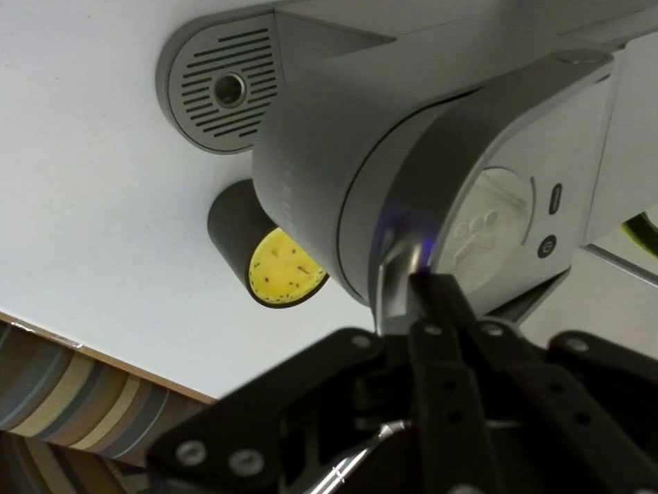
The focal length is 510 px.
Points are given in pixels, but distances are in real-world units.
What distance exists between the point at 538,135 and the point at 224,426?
6.84 inches

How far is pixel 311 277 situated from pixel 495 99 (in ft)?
1.016

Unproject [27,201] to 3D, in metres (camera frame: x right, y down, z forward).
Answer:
(-0.237, -0.036, 0.411)

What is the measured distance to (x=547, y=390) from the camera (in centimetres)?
9.5

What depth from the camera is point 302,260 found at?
0.466m

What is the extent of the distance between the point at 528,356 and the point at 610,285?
102.6cm

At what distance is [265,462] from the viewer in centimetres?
8.6

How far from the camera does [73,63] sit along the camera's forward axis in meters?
0.385

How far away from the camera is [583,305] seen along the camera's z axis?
1.010 meters

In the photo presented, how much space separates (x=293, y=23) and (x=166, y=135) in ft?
0.471

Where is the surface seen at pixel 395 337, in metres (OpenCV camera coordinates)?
(0.017, 0.024, 0.132)

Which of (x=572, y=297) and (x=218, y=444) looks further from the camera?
(x=572, y=297)

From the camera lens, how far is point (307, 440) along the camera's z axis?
0.102 metres

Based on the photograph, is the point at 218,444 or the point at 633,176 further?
the point at 633,176

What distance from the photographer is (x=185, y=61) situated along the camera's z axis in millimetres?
406

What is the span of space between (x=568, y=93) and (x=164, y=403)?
59.6 centimetres

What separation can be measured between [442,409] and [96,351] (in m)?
0.485

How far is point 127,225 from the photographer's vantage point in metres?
0.461

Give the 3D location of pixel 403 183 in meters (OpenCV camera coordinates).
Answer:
(0.025, -0.021, 0.173)

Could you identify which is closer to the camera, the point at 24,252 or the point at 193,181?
the point at 24,252

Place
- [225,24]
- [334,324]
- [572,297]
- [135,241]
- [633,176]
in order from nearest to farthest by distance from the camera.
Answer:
[633,176] → [225,24] → [135,241] → [334,324] → [572,297]

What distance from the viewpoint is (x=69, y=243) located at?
1.450ft

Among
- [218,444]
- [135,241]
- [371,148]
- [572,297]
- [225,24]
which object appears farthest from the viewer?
[572,297]
